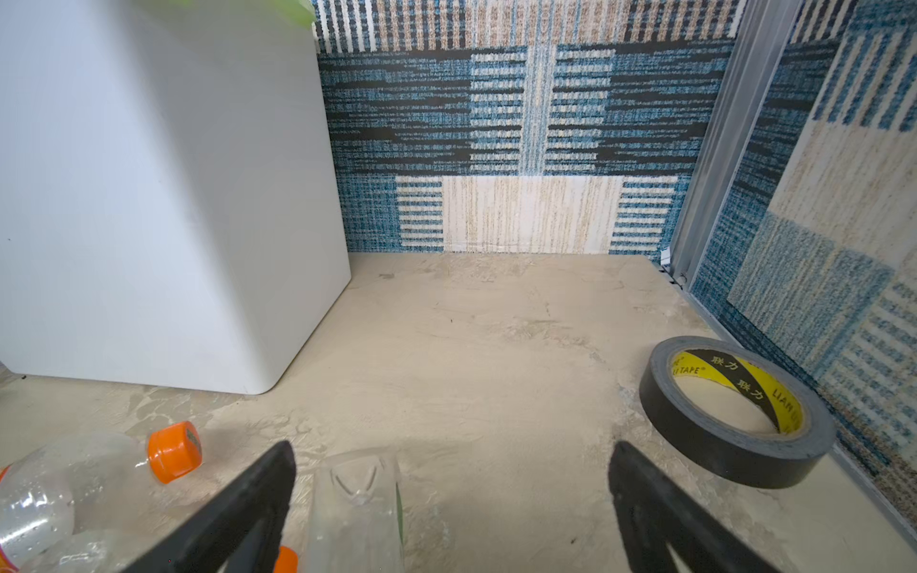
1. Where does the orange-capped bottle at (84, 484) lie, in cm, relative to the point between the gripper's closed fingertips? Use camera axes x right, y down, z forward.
(-25.1, 7.8, 12.5)
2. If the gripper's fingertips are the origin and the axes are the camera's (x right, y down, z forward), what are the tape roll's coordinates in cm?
(19.1, 5.2, 10.4)
